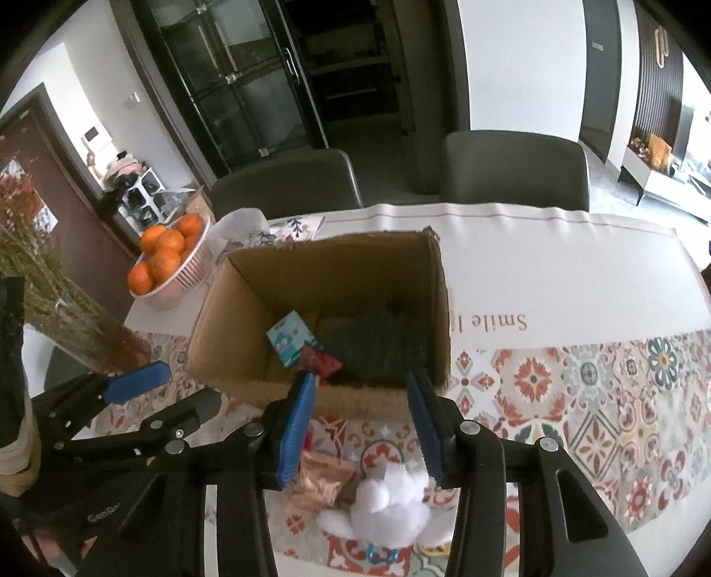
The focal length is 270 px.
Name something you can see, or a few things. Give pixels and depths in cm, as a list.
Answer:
- shiny copper pouch (320, 484): 24.1 cm
- white fluffy toy (387, 506): 20.0 cm
- open cardboard box (213, 320): 26.5 cm
- patterned tablecloth (578, 400): 24.8 cm
- dark green cloth (378, 342): 31.0 cm

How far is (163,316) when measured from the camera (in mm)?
493

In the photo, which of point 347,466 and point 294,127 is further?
point 294,127

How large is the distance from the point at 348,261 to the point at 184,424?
0.717ft

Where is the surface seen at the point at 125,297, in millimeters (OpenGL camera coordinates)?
(-1683, 59, -1435)

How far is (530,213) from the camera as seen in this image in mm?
427

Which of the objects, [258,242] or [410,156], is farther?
[410,156]

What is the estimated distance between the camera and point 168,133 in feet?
3.49

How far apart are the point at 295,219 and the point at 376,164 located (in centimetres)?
170.6

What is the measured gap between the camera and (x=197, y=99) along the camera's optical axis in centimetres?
100.3

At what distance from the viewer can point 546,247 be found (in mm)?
381

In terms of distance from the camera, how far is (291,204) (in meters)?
0.55

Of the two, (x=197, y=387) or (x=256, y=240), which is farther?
(x=256, y=240)

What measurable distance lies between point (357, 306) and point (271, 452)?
283 mm

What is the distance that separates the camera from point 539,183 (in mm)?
448

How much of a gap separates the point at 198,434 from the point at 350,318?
29.7 centimetres

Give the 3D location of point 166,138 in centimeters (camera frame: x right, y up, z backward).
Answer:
(-114.4, 99.5, -109.1)

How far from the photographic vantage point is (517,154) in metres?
0.43
